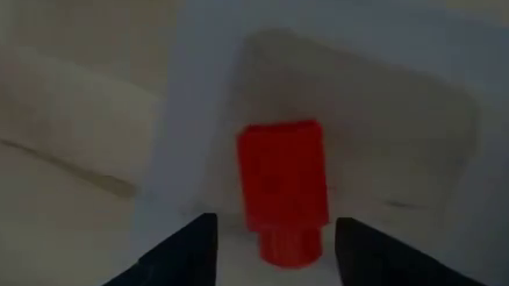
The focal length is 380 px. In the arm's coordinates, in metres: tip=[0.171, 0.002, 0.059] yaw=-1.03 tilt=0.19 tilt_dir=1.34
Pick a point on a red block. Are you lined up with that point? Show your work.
Red block: pixel (281, 185)
Where the gripper would land: (287, 190)
Gap right in the image ≈ -0.001 m
Gap up in the image ≈ 0.002 m
Image right, in the arm's axes = (cos(yaw), sin(yaw)) = (cos(-1.03), sin(-1.03)) = (0.515, -0.857)
Image up, in the arm's axes = (-sin(yaw), cos(yaw)) = (0.857, 0.515)
Move = gap right · image right + gap up · image up = -0.001 · (0.515, -0.857) + 0.002 · (0.857, 0.515) = (0.001, 0.002) m
New position = tip + move = (0.171, 0.002) + (0.001, 0.002) = (0.172, 0.004) m
Length of the move = √(0.001² + 0.002²) = 0.002 m
Lined up (within 0.02 m)? 0.002 < 0.02, so yes
